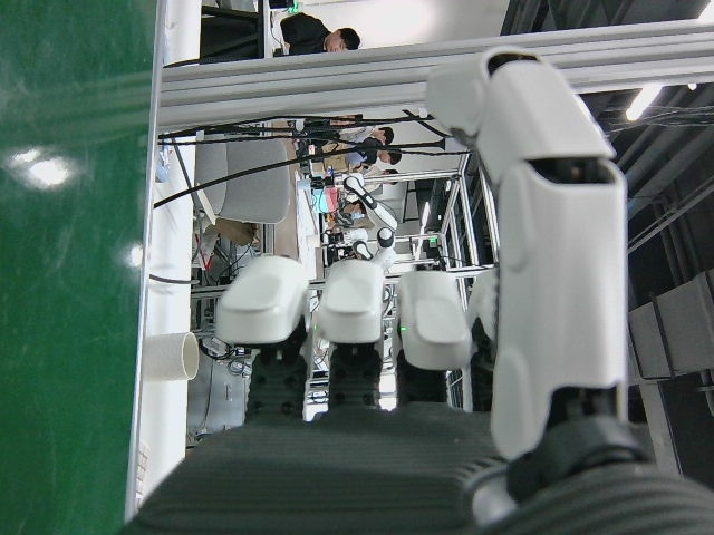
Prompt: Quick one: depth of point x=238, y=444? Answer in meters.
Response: 0.108

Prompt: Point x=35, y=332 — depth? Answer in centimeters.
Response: 21.9

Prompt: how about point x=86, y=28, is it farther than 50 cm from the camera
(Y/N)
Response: N

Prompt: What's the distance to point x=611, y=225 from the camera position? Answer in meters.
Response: 0.092

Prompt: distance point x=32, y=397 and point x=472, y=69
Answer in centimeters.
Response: 21.7

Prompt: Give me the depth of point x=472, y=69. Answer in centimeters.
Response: 11.2

